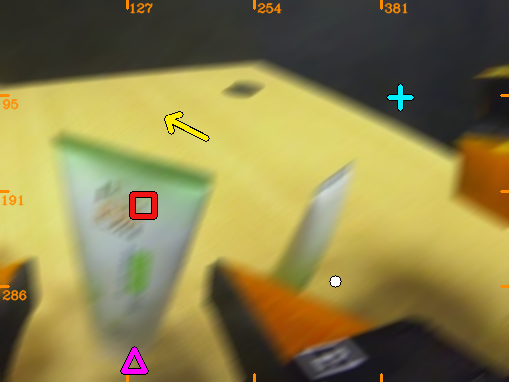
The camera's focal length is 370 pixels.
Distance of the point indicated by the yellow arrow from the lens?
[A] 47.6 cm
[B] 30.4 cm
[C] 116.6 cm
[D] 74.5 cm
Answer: A
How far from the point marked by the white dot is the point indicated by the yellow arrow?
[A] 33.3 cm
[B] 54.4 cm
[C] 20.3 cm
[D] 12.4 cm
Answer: A
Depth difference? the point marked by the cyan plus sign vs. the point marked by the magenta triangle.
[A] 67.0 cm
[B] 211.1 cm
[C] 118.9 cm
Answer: A
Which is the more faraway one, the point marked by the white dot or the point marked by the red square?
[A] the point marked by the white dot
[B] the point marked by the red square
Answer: A
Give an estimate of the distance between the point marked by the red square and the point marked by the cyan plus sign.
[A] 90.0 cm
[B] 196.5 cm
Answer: A
